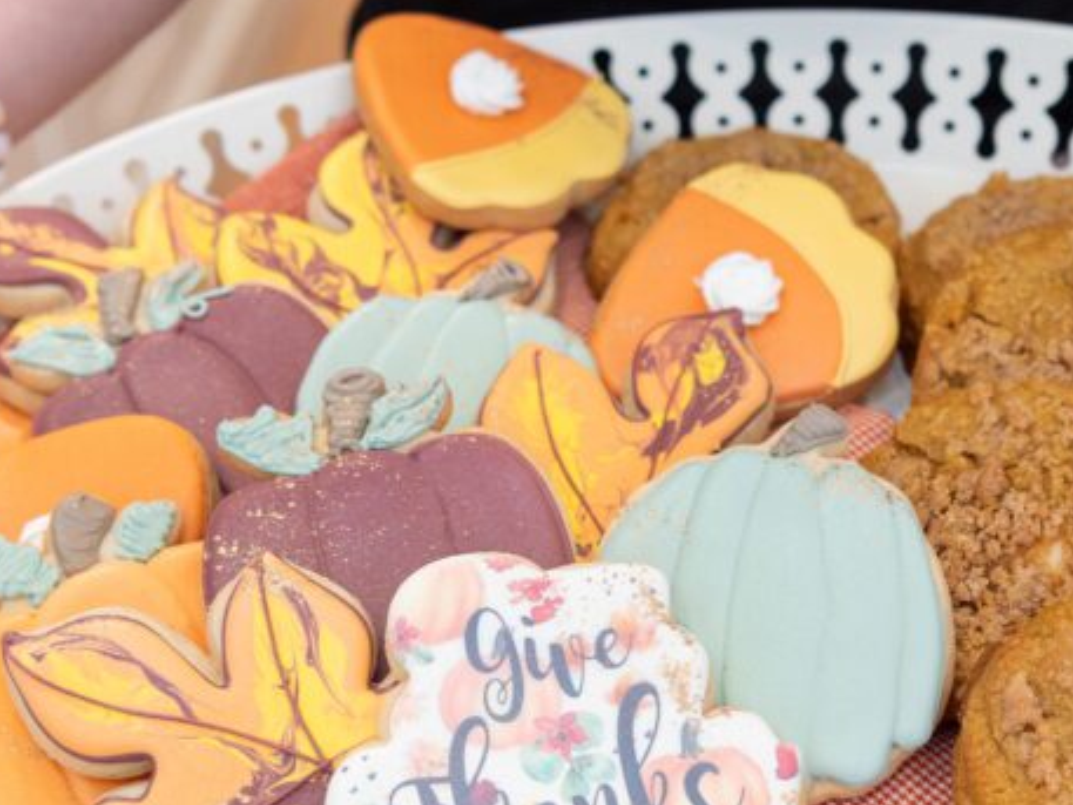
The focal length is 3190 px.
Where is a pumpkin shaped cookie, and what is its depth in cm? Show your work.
Location: (801, 594)
Endpoints: (705, 456), (912, 749)
Apparent size = sqrt((912 - 705)^2 + (749 - 456)^2) = 359 px
Physical size: about 8.4 cm
Distance from the camera = focal length * physical size / apparent size = 3190 * 8.4 / 359 = 74.6 cm
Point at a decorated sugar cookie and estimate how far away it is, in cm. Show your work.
Location: (557, 778)
Endpoints: (329, 787), (797, 768)
Apparent size = sqrt((797 - 329)^2 + (787 - 768)^2) = 468 px
Physical size: about 10.5 cm
Distance from the camera = focal length * physical size / apparent size = 3190 * 10.5 / 468 = 71.6 cm
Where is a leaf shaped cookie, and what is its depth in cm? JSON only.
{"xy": [212, 768], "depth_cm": 71.8}
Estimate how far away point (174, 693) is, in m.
0.721
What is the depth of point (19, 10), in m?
0.901
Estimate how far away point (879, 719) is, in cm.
73.5
